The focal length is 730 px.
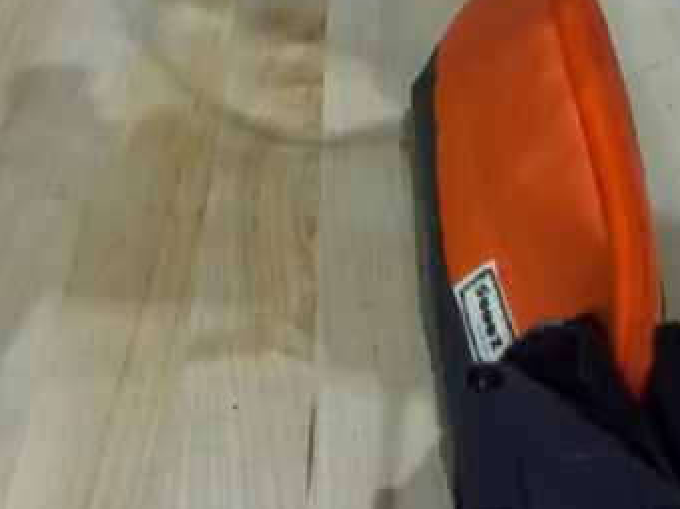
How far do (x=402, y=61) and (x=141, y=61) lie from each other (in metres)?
0.124

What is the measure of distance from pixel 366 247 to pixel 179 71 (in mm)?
132

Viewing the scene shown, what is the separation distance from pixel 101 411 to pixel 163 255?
0.067 metres

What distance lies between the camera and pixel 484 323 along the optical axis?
22.2cm

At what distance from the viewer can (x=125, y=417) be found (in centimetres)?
25.5

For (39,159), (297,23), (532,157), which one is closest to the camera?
(532,157)

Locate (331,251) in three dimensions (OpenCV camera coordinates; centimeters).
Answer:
(-0.3, -0.1, 30.0)

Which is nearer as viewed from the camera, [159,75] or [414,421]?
[414,421]

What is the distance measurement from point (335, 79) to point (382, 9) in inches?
2.53

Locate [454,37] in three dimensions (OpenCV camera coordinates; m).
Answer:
(0.042, -0.080, 0.268)

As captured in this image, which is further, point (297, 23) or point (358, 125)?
point (297, 23)

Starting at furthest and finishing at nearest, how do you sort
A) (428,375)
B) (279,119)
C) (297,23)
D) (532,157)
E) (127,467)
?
(297,23)
(279,119)
(428,375)
(127,467)
(532,157)

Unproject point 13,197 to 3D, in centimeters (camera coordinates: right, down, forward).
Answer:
(-12.7, -2.2, 30.9)

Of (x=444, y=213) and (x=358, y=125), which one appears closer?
(x=444, y=213)

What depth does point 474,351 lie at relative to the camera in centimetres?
22.7

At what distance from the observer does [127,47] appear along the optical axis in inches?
14.47

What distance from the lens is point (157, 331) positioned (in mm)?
275

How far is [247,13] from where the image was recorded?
39.0cm

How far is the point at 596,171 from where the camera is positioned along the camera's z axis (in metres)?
0.191

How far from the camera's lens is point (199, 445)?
25.0cm

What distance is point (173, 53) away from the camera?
368 millimetres

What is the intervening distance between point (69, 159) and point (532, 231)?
8.07 inches

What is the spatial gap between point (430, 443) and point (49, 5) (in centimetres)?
28.6
